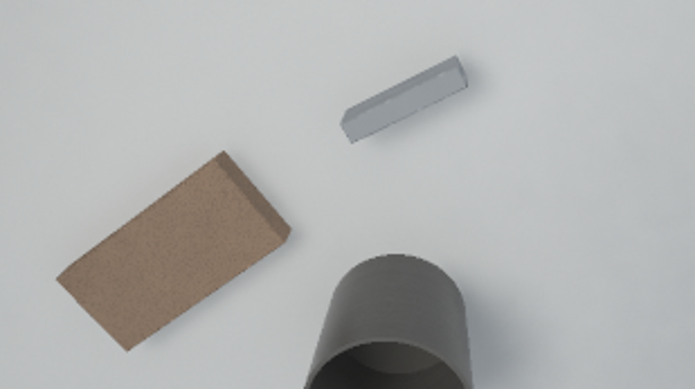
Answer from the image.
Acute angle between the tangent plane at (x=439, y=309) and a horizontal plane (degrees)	89 degrees
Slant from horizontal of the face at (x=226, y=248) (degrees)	0 degrees
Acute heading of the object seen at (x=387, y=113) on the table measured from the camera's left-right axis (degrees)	29 degrees
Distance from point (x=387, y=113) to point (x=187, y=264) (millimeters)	145 mm
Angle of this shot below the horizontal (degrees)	67 degrees
